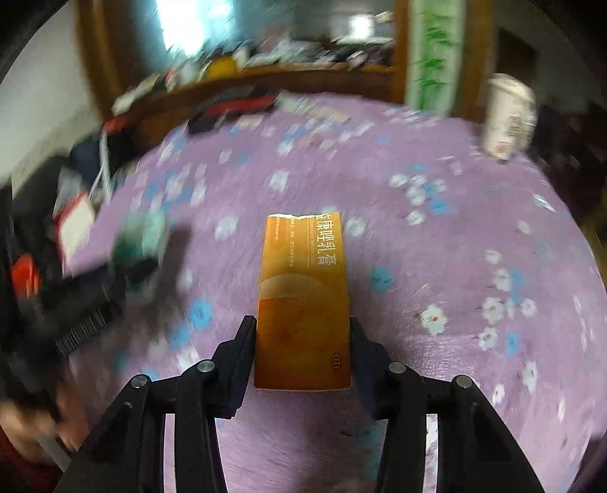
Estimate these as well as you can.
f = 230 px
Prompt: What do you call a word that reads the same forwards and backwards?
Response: A palindrome

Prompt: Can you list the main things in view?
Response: Orange box, black gripper, floral cloth, white cylindrical item, cluttered shelf, mirror-like panel

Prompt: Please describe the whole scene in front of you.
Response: My black gripper has its two fingers on either side of an orange box with Chinese writing, above a surface covered in purple floral cloth. A white cylindrical item stands near the far right edge, and a blurry pale green item is on the left, near another dark device with a hand by it. Behind the cloth is a wooden-framed shelf cluttered with small things, with a reflective panel above it.

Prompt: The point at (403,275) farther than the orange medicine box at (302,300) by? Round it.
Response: 3in

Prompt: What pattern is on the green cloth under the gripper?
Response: The cloth is purple, with white and blue flowers.

